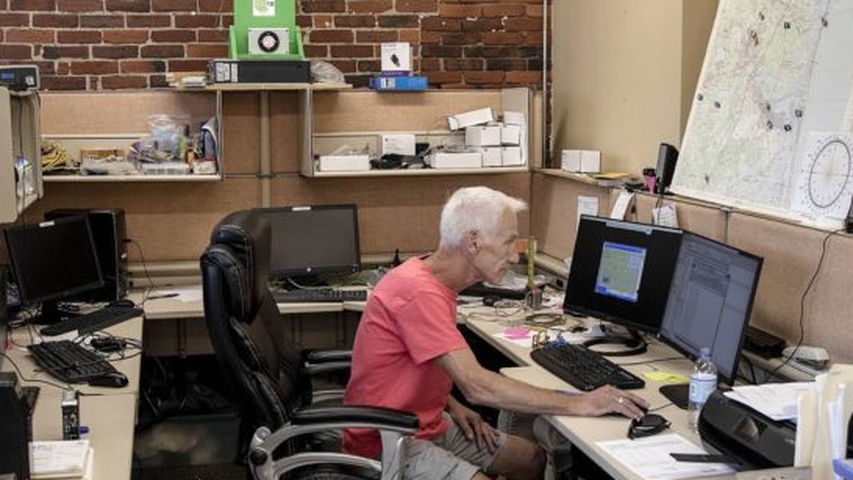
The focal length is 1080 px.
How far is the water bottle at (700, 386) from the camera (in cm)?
274.4
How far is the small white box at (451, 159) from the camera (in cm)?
500.4
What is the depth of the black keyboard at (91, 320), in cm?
399.8
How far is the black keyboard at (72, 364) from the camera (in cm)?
332.5
